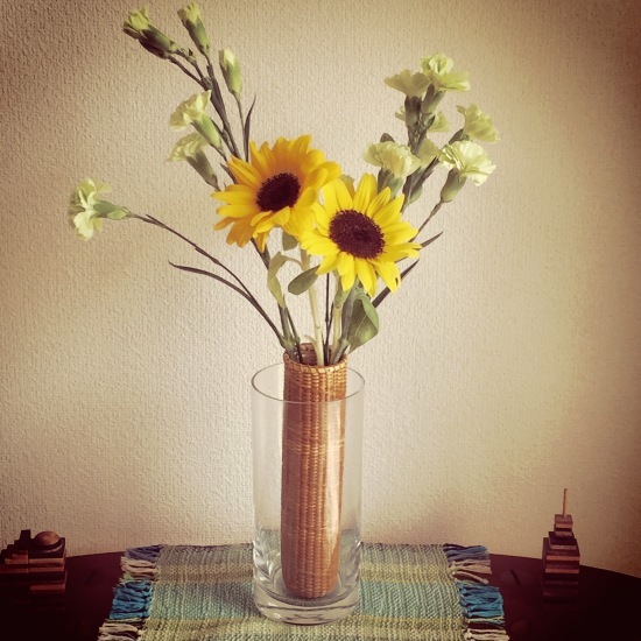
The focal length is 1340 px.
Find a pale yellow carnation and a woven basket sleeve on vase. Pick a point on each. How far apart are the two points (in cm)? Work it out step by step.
Pale yellow carnation: pixel (393, 157), depth ≈ 119.2 cm
Woven basket sleeve on vase: pixel (311, 476), depth ≈ 129.6 cm
Offset across the image ≈ 30.3 cm
Depth offset = 129.6 - 119.2 = 10.4 cm
Straight-line distance = √(offset across the image² + depth offset²) = √(30.3² + 10.4²) = 32.0 cm
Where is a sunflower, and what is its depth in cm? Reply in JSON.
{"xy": [274, 190], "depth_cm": 121.9}
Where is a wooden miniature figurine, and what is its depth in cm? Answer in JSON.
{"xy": [561, 560], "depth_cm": 137.9}
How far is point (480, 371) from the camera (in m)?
1.483
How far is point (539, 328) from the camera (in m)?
1.467
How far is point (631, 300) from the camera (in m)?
1.455
